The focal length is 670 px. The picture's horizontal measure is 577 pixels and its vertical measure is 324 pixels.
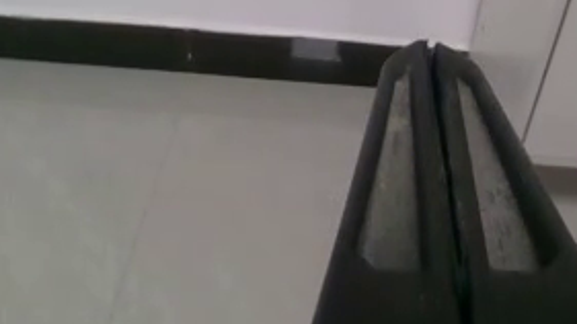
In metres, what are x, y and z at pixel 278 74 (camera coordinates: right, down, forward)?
(-0.014, -0.130, 0.997)

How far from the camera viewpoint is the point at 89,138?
93.1 cm

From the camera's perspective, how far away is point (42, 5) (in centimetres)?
96.7

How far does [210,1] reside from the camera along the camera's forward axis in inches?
36.84

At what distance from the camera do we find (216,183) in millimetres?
886

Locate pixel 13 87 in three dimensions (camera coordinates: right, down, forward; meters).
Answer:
(-0.383, -0.108, 0.990)

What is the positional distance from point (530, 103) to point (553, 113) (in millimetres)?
27

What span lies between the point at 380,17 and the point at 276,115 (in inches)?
8.03

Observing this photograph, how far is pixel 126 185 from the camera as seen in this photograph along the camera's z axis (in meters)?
0.882

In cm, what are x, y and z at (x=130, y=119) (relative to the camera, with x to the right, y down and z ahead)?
(-21.4, -6.0, 95.3)

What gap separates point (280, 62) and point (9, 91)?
378 millimetres

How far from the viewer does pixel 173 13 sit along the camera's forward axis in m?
0.954

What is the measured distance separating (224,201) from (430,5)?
38.6 centimetres

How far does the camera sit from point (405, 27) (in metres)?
0.933

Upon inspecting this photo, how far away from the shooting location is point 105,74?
3.307 feet

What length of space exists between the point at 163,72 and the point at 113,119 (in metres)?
0.109

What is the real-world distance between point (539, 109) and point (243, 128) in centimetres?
42.5

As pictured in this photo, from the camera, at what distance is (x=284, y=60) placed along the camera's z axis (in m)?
0.978
